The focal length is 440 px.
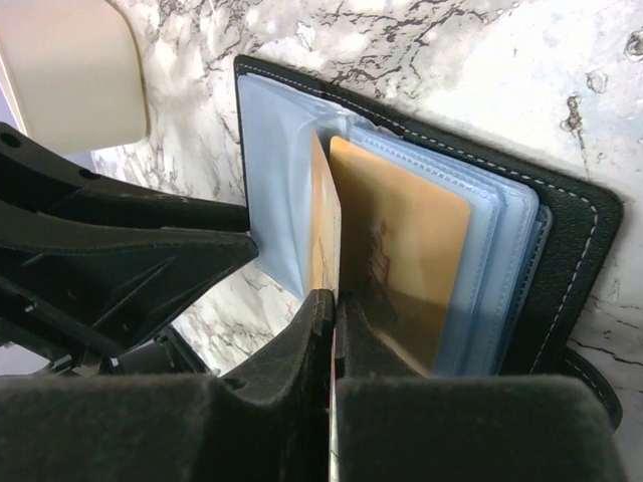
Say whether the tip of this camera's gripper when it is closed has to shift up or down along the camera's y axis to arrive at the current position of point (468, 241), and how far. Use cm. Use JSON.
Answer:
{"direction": "up", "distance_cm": 2.0}

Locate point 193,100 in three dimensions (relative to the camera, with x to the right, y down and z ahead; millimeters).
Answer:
(-74, -81, 258)

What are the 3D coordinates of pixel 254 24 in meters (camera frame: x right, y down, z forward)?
(-0.027, -0.087, 0.177)

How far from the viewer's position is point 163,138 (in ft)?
1.081

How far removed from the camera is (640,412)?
0.300 feet

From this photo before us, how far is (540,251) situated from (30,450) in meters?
0.096

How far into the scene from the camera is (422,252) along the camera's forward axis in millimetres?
121

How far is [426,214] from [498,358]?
1.69 inches

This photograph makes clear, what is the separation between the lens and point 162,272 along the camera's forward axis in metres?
0.202

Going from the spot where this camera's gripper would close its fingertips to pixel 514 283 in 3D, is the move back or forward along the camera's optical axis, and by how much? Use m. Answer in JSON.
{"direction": "back", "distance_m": 0.049}

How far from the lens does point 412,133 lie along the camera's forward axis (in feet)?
0.390

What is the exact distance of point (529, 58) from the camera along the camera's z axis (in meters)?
0.090

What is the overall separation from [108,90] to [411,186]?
27.5 centimetres

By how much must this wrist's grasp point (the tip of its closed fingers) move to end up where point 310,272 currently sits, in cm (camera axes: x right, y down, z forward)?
(-1.0, -0.7, 3.2)

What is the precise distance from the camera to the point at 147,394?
0.112 ft

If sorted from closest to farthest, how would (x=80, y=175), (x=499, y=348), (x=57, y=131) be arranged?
(x=499, y=348)
(x=80, y=175)
(x=57, y=131)

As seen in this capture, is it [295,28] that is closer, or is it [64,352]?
[295,28]

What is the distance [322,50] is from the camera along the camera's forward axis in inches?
5.77

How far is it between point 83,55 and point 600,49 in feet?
1.015

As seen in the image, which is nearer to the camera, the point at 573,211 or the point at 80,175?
the point at 573,211

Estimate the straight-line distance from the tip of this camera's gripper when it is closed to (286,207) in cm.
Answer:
5.4

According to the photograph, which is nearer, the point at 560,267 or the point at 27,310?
the point at 560,267

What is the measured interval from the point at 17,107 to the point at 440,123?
285 millimetres

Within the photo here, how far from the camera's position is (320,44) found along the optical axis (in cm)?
14.6

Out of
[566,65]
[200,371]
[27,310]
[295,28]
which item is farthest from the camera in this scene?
[200,371]

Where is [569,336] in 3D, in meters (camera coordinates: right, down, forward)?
(0.057, 0.022, 0.097)

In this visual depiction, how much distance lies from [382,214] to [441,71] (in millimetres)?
43
